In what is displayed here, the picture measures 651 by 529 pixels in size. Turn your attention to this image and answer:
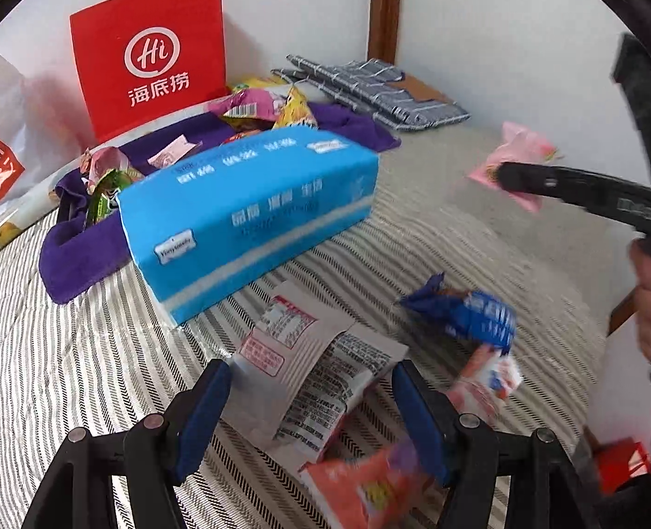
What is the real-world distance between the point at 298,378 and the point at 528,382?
0.425 ft

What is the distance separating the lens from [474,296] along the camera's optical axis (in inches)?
5.35

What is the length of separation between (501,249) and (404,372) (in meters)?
0.162

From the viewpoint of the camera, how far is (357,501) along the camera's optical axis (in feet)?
0.259

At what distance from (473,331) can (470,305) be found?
13 millimetres

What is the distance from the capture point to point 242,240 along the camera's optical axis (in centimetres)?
14.1

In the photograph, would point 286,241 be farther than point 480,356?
Yes

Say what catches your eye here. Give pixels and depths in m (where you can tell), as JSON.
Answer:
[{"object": "silvery white snack packet", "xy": [312, 377], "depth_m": 0.106}, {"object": "orange packet", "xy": [363, 493], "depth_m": 0.081}, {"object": "striped bedspread", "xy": [61, 363]}]

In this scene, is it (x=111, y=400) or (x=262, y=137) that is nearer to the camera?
(x=111, y=400)

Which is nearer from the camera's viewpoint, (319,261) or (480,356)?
(480,356)

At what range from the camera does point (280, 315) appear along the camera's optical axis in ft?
0.396

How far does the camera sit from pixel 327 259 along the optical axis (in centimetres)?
18.3

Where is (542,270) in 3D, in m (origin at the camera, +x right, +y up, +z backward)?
(0.182, 0.000, -0.188)

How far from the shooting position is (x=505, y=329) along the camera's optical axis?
0.407 feet

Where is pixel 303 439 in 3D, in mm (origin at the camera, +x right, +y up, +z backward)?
(-8, -70, -99)

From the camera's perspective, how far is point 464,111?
480mm

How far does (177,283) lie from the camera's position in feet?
0.411
